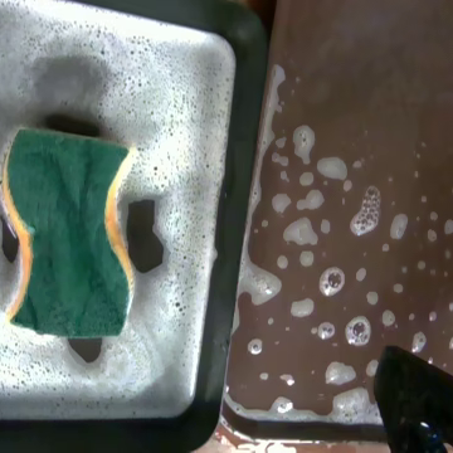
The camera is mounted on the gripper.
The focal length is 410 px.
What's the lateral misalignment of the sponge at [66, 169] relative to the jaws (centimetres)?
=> 6.1 centimetres to the left
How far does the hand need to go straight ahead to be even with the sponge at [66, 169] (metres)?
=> 0.145 metres
